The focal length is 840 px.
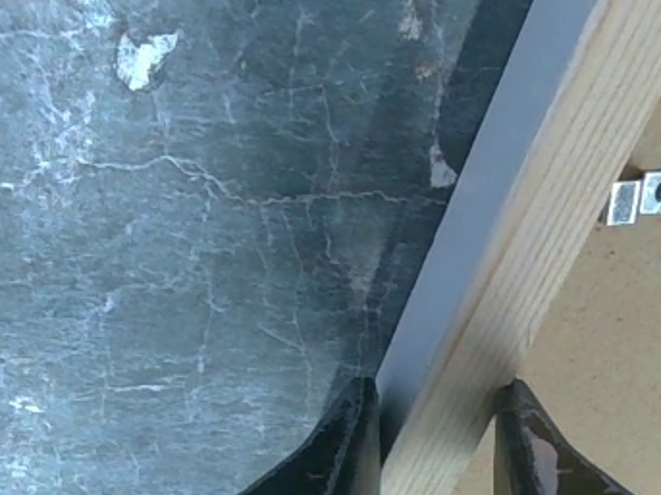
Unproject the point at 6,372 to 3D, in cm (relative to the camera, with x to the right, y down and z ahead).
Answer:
(-5.5, 2.2, 15.1)

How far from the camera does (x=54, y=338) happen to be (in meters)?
0.15

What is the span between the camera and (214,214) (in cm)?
13.6

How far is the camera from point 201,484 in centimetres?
16.9

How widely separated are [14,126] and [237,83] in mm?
32

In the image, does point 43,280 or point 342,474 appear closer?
point 342,474

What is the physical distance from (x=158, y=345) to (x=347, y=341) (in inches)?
1.29

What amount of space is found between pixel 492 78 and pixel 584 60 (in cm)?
2.1

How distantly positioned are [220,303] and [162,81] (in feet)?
0.13

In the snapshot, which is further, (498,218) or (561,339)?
(561,339)

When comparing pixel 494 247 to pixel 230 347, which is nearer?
pixel 494 247

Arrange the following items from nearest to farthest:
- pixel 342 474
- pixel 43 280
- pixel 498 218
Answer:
pixel 342 474, pixel 498 218, pixel 43 280

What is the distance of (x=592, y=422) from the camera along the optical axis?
154mm

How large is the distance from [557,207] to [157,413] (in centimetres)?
8.4

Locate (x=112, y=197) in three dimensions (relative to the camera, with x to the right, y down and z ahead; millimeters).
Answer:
(-33, -7, 134)

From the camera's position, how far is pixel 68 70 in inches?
4.82

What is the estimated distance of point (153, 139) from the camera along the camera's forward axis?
129mm

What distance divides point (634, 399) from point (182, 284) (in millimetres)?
85

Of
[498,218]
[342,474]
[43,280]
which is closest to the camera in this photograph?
[342,474]

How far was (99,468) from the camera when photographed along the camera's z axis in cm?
16.4

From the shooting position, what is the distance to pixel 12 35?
0.12 meters

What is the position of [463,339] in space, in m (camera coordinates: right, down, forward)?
(0.021, 0.015, 0.129)

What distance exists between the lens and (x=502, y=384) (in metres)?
0.13
